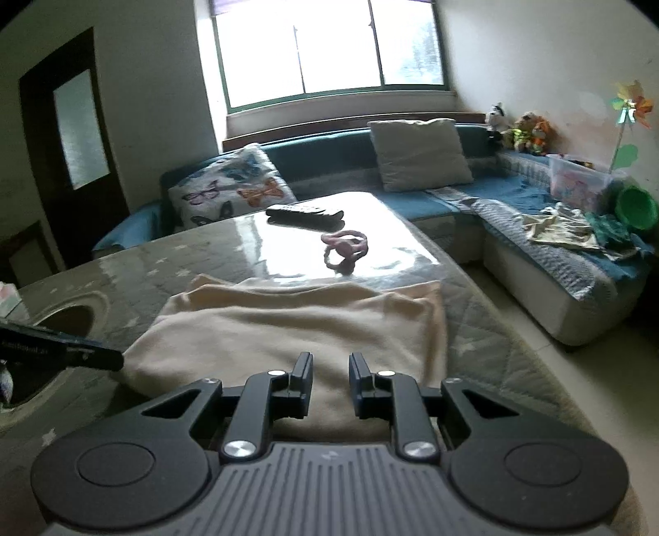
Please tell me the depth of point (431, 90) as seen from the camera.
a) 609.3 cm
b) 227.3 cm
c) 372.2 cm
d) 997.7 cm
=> b)
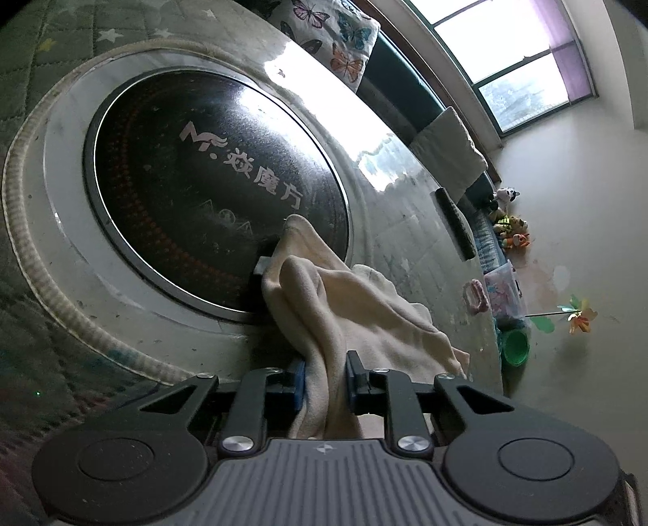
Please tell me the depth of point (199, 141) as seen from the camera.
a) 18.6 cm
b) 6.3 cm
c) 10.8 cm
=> a)
